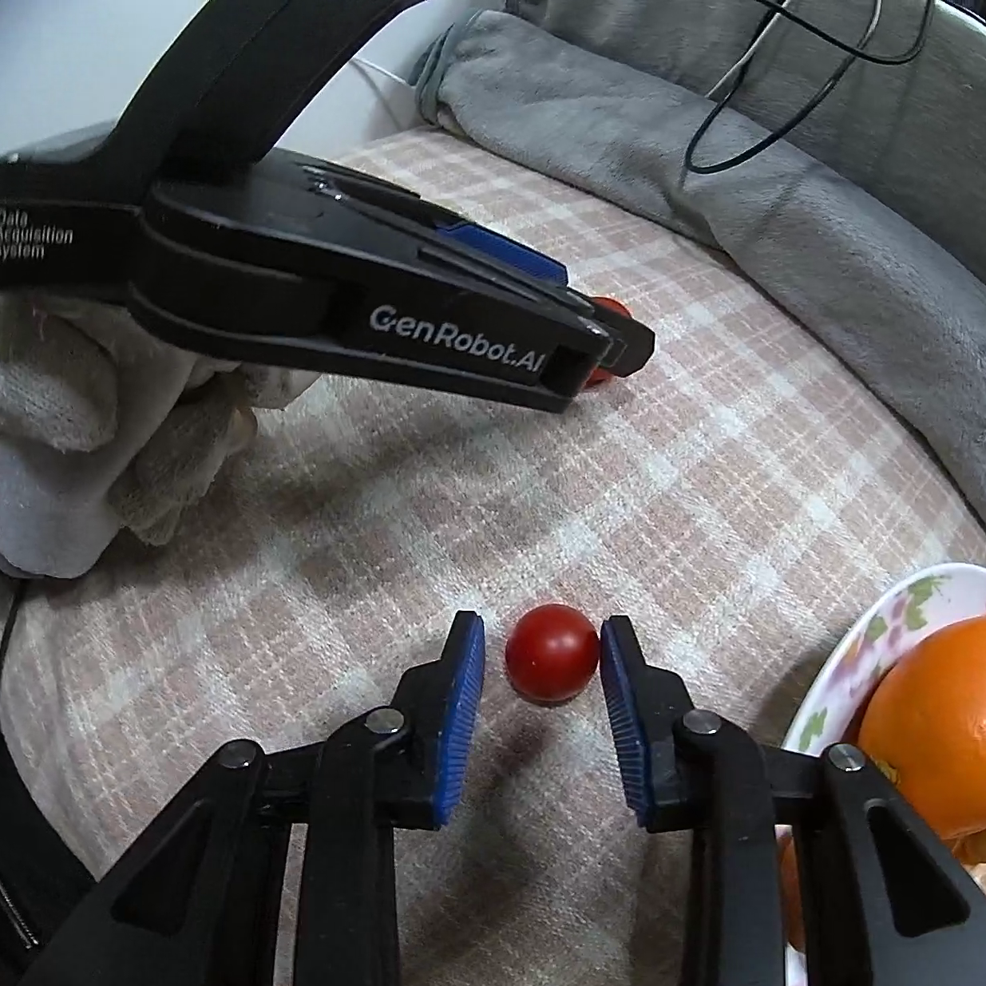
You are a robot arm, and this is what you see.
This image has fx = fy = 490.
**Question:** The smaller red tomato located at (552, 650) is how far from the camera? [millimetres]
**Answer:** About 115 millimetres.

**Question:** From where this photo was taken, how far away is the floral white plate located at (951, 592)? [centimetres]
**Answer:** 11.7 centimetres or so.

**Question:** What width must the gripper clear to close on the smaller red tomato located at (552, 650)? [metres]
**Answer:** That'd be about 0.023 metres.

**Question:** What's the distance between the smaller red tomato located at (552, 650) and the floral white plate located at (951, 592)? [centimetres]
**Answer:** My estimate is 13.2 centimetres.

